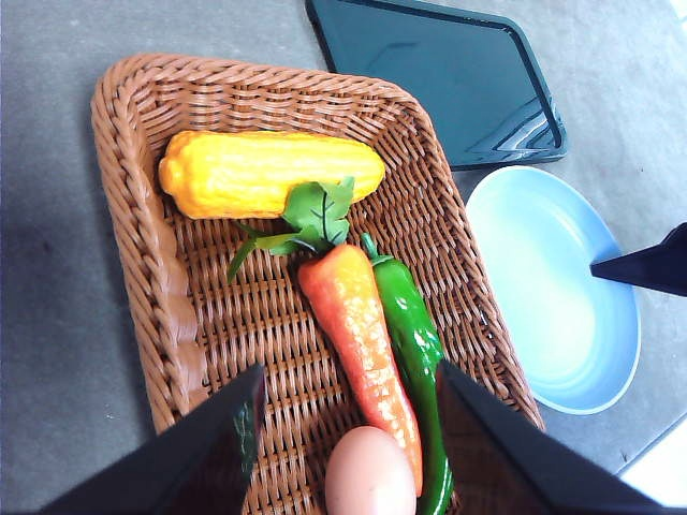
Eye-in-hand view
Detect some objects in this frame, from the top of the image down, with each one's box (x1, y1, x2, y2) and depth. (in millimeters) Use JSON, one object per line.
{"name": "dark green tray", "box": [307, 0, 567, 170], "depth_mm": 466}
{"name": "brown wicker basket", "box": [91, 54, 543, 513], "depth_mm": 245}
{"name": "yellow corn cob", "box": [159, 131, 384, 219], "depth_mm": 238}
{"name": "light blue plate", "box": [467, 166, 640, 414], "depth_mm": 426}
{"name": "green chili pepper", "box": [362, 233, 453, 515], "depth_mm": 283}
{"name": "orange carrot", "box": [298, 245, 423, 496], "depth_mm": 261}
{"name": "brown egg", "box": [325, 426, 416, 515], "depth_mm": 235}

